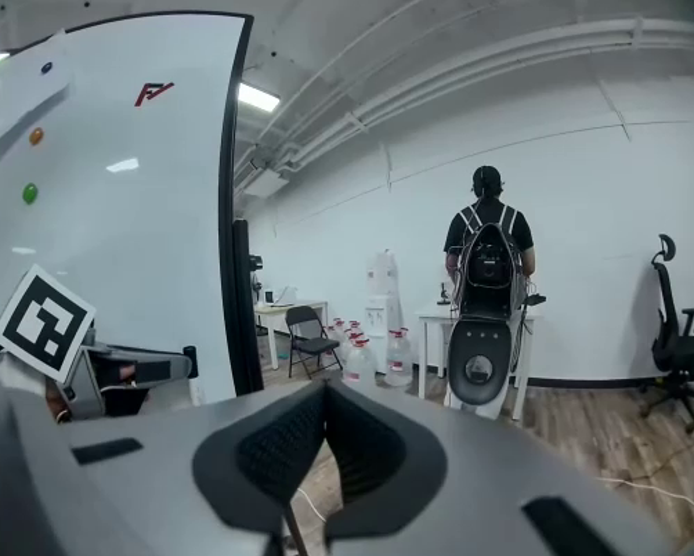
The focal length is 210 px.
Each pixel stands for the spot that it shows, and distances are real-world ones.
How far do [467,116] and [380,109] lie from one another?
36.85 inches

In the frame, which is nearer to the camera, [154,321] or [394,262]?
[154,321]

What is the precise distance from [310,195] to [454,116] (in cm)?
233.4

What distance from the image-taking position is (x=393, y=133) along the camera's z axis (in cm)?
237.0

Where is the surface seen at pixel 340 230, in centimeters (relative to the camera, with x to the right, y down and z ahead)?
(-8.2, -67.3, 291.0)

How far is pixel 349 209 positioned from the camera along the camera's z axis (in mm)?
2823

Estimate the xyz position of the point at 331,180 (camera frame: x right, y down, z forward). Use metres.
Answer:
(-0.225, -1.494, 3.025)

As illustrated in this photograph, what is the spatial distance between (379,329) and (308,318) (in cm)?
90.7

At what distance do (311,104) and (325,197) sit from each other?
1347mm

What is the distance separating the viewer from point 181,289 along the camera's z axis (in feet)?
0.741

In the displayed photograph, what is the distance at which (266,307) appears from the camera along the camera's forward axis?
2862mm

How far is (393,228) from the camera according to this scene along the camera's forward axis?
242.4cm

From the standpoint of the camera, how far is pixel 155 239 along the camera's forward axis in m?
0.209

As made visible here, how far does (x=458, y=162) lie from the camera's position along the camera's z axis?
1904mm

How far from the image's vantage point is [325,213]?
3.082 meters

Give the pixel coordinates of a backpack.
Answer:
(488,249)

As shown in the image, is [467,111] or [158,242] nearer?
[158,242]

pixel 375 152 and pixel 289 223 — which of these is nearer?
pixel 375 152

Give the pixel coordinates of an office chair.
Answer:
[675, 336]
